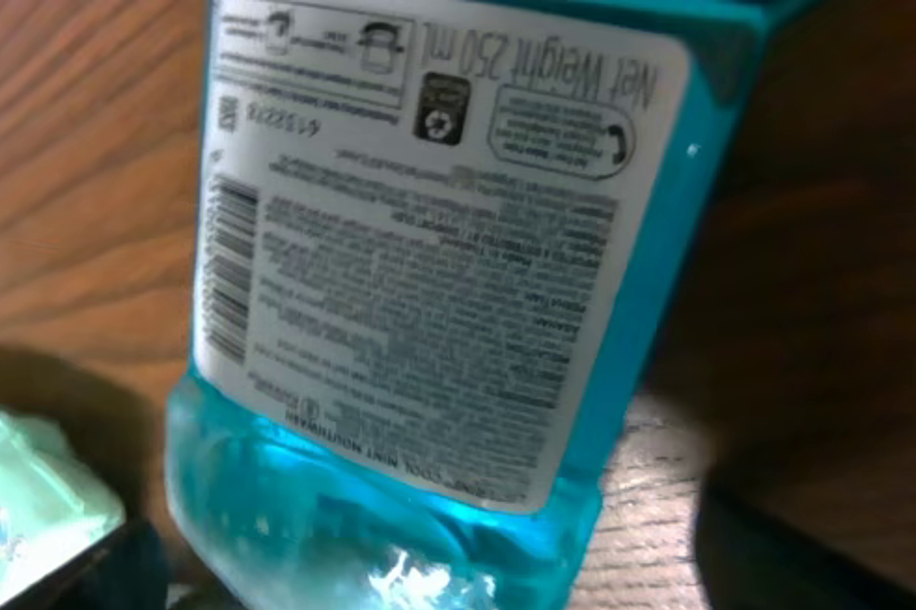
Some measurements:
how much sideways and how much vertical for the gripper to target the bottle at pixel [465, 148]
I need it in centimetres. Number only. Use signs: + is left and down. [-0.6, -6.2]
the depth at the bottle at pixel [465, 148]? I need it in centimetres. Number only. 6.3
